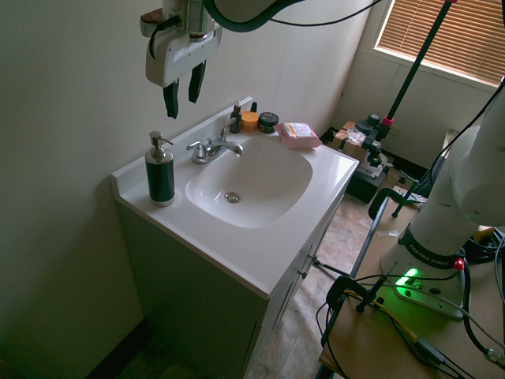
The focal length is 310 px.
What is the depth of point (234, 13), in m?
0.397
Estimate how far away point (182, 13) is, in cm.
48.6
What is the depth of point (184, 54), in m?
0.535
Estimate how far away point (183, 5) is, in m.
0.478
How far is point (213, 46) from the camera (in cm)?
61.9
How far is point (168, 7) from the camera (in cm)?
49.2
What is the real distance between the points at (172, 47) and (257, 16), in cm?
16.1
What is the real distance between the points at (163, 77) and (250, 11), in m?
0.189
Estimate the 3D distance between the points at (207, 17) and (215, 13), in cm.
10.7
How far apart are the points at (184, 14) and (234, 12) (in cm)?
13.4
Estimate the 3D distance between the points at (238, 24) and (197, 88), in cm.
27.3
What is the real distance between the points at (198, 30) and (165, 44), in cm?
6.6
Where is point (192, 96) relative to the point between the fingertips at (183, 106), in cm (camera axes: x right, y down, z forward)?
1.6, -2.8, 2.3
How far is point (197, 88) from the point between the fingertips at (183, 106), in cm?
5.1
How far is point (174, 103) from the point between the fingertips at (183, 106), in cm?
6.3
